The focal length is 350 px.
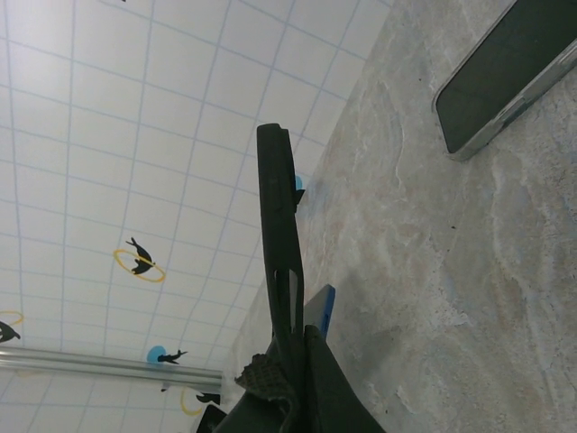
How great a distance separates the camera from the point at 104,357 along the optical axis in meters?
0.830

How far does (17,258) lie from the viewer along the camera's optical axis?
25.17 inches

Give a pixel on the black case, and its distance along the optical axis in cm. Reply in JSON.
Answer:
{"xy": [278, 217], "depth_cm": 10.1}

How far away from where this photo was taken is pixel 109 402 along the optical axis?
78.5cm

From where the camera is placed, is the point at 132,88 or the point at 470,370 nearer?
the point at 470,370

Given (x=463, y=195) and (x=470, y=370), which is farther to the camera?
(x=463, y=195)

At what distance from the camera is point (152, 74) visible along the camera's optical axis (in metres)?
0.483

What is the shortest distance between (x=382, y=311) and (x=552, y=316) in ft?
0.478

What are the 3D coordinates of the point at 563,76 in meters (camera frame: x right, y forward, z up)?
(0.152, 0.196, 0.079)

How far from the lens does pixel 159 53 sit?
469 mm

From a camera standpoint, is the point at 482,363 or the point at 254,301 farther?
the point at 254,301

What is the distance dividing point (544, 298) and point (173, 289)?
26.44 inches

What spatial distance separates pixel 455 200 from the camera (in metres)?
0.254

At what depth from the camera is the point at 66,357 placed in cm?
80.1

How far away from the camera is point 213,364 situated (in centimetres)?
89.3

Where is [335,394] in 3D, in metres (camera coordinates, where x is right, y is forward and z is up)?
(0.008, 0.061, -0.031)

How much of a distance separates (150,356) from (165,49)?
703 millimetres

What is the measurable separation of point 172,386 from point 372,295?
73.9cm
